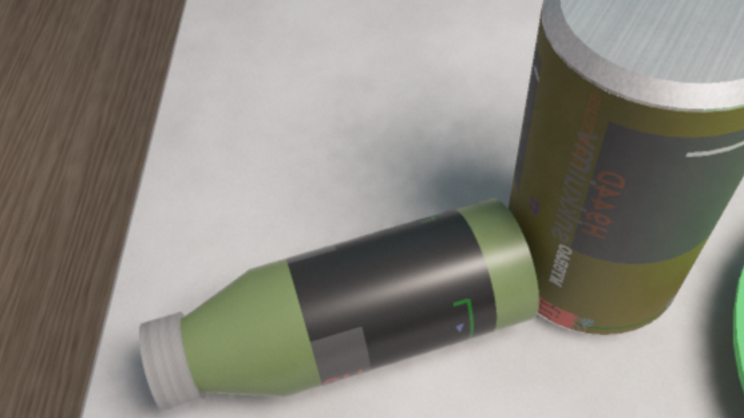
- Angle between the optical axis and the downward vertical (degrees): 37°
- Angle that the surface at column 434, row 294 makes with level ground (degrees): 38°
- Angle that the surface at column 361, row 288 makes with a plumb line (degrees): 73°
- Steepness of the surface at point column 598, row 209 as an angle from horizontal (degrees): 90°
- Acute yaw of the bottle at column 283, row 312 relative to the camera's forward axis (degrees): 76°
